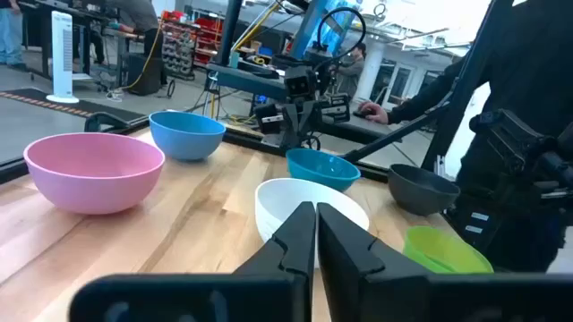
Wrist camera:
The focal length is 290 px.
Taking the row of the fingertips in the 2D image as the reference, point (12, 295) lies below it.
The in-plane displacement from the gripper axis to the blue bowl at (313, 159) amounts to 3 cm right and 12 cm down.
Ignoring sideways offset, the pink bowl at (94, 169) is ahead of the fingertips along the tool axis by 25 cm.
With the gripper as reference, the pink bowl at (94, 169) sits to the left.
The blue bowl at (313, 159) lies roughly 44 cm from the fingertips.
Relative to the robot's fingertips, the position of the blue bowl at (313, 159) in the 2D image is higher.
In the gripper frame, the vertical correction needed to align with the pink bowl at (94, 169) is 8 cm down.
